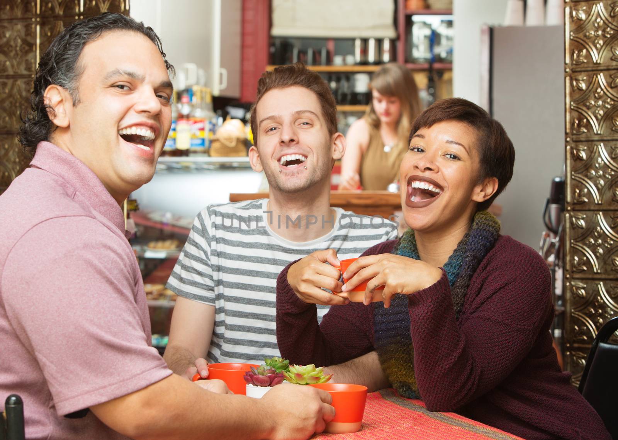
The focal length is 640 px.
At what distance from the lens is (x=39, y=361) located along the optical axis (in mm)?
886

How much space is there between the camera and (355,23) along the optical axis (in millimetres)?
6590

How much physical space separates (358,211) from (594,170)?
116cm

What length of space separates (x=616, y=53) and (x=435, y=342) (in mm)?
1481

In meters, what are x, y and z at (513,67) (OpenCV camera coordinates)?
(1.50, -1.12, 4.64)

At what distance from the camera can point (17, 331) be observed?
36.1 inches

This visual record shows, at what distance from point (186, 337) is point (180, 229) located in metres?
2.12

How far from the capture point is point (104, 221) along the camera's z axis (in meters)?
1.03

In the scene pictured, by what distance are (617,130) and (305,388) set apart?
1683 millimetres

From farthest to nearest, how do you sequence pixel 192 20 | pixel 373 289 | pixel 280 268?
pixel 192 20
pixel 280 268
pixel 373 289

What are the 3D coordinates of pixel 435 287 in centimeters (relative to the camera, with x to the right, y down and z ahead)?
(25, 13, 126)

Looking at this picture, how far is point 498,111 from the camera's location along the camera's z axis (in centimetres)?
469

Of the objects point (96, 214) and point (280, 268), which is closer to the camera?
point (96, 214)

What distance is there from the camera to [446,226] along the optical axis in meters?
1.68

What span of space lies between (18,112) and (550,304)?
2.09m

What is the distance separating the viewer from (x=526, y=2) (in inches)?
214

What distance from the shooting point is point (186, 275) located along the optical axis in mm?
1960

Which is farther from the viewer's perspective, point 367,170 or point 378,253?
point 367,170

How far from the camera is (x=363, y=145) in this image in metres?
4.48

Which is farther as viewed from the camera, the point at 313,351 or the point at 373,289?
the point at 313,351

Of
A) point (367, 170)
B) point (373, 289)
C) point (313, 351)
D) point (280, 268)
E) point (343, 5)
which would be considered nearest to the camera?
point (373, 289)

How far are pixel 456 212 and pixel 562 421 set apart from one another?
56 centimetres

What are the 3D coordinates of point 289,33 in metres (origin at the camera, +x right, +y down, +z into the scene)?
(-0.21, -1.96, 6.67)
